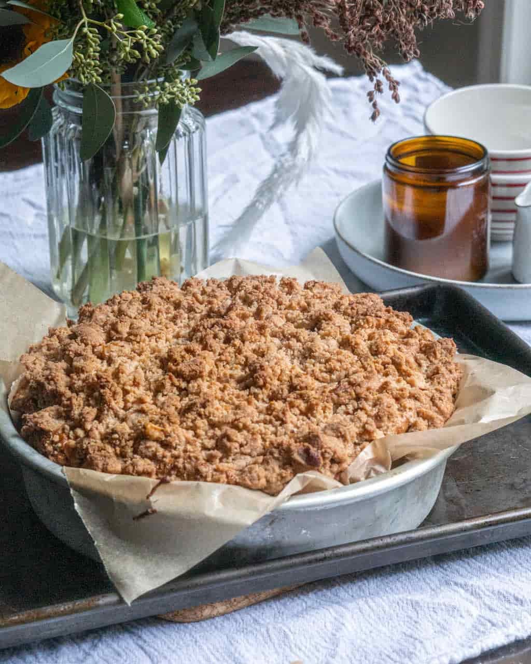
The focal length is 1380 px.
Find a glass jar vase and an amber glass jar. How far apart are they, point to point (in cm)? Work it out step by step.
Glass jar vase: pixel (122, 201), depth ≈ 84.8 cm
Amber glass jar: pixel (436, 206), depth ≈ 89.6 cm
Offset across the image ≈ 19.9 cm
Depth offset = 89.6 - 84.8 = 4.8 cm
Distance = sqrt(offset across the image^2 + depth offset^2) = sqrt(19.9^2 + 4.8^2) = 20.5 cm
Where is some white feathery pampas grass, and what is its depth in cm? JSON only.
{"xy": [303, 118], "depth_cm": 101.5}
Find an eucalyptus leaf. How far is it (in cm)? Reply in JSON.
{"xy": [95, 120], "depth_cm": 78.1}
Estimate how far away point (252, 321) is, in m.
0.74
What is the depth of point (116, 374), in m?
0.70
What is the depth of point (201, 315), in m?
0.76
